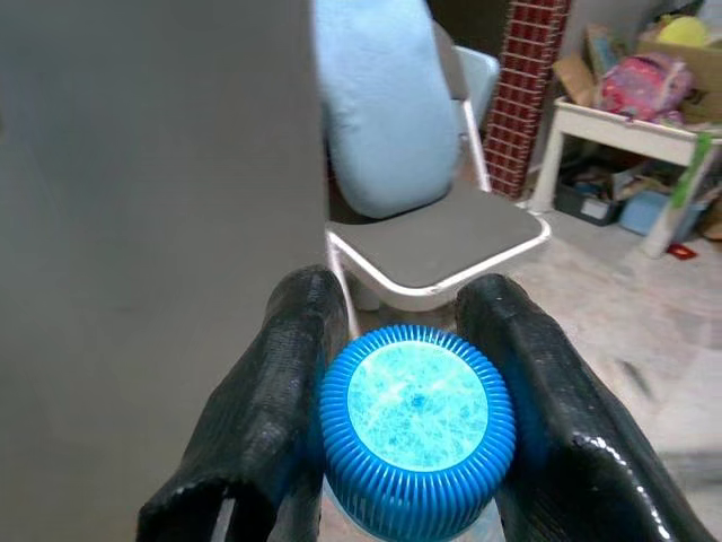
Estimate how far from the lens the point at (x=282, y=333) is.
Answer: About 0.071 m
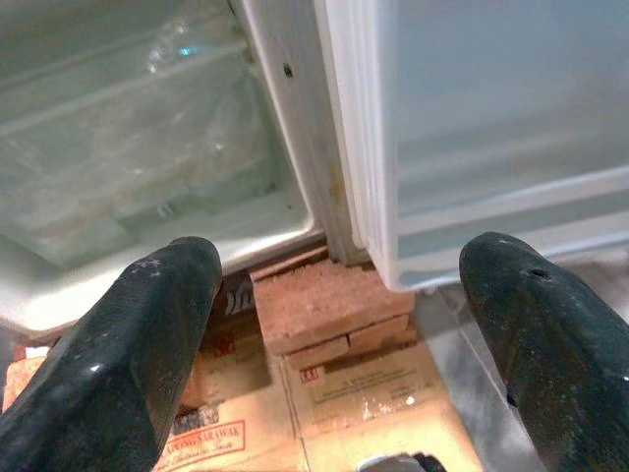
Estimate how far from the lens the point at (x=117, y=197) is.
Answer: About 0.507 m
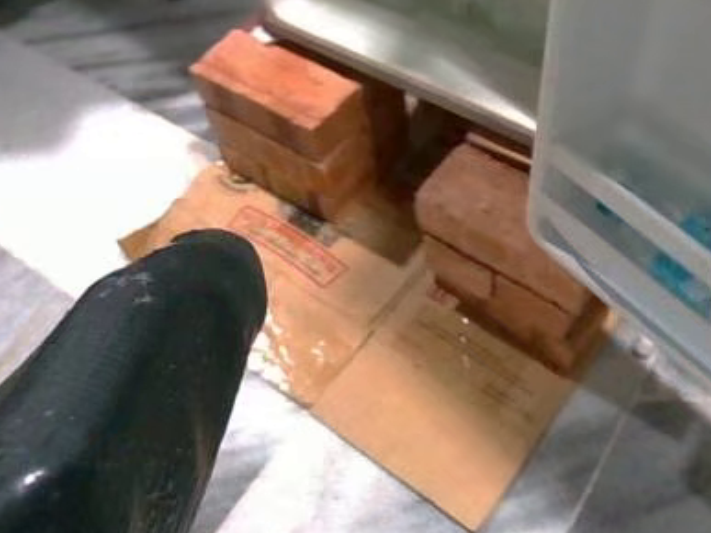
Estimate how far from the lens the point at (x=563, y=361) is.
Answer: About 0.852 m
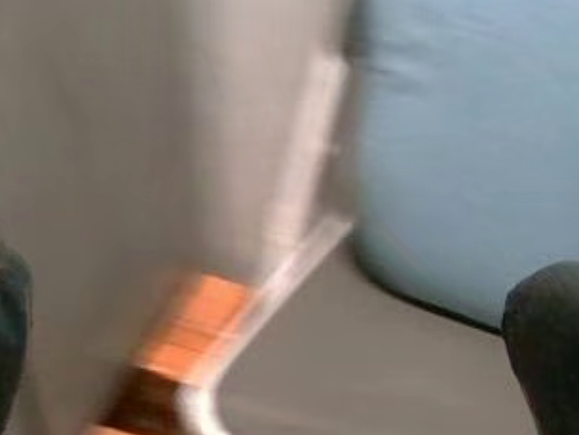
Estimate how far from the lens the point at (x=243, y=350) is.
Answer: About 0.663 m
